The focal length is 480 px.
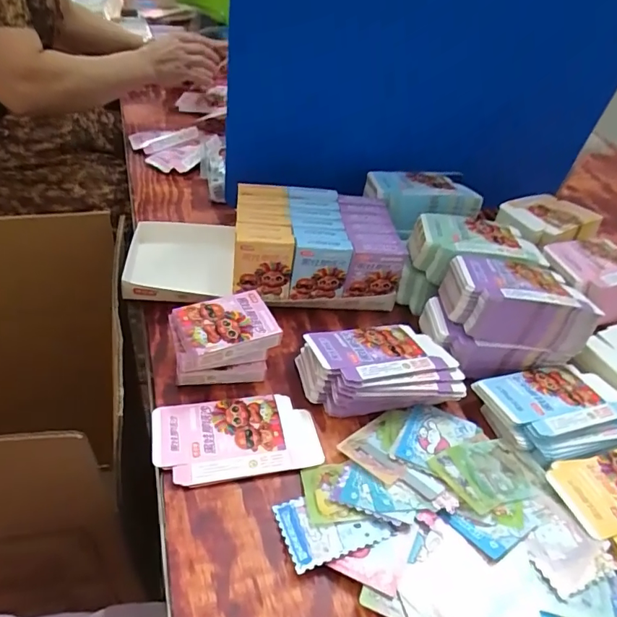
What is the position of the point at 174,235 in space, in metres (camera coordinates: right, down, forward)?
(-0.184, -0.100, 0.660)

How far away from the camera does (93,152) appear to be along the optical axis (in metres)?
0.876

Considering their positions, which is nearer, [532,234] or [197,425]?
[197,425]

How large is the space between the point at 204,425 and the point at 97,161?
0.615 meters

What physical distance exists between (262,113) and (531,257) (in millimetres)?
368

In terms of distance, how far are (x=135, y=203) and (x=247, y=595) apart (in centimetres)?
57.8

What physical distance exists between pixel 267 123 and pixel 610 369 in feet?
1.606

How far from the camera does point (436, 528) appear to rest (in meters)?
0.395

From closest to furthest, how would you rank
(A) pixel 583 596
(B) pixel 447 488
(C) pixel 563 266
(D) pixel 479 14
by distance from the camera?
(A) pixel 583 596, (B) pixel 447 488, (D) pixel 479 14, (C) pixel 563 266

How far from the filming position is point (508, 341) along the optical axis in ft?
1.718

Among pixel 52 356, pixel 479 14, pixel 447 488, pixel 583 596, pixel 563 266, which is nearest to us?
pixel 583 596

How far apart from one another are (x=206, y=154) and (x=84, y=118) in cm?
23.0

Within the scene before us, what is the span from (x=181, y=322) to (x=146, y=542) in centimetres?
62.3

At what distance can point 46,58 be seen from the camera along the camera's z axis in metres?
0.640

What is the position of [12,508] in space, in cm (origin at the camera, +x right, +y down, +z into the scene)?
(-32.0, 21.7, 52.0)

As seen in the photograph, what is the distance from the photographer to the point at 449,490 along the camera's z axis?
0.418 metres

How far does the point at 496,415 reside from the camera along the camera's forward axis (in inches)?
19.17

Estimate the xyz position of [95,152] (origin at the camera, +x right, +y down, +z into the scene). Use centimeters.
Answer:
(-38.8, -28.5, 87.8)

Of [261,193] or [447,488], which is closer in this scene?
[447,488]

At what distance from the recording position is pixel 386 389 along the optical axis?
46.9 centimetres

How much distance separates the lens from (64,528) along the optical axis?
536 mm

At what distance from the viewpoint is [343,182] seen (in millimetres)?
764

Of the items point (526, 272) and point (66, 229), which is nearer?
point (526, 272)
